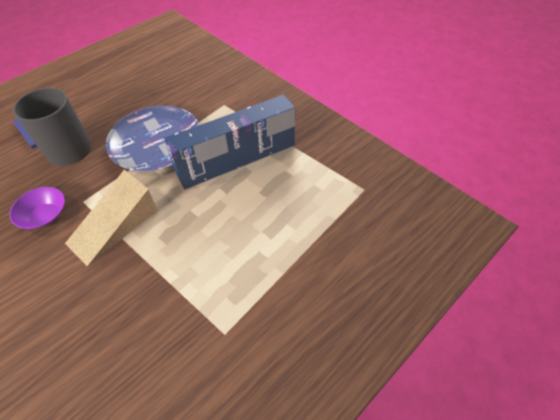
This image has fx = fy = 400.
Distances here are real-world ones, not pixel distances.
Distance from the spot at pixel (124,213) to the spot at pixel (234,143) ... 22.7 centimetres
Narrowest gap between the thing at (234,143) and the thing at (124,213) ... 6.3 centimetres
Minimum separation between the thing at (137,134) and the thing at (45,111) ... 3.7 centimetres
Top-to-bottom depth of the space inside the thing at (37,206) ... 2.4 centimetres
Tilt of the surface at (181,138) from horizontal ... 0 deg
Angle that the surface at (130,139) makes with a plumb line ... 90 deg
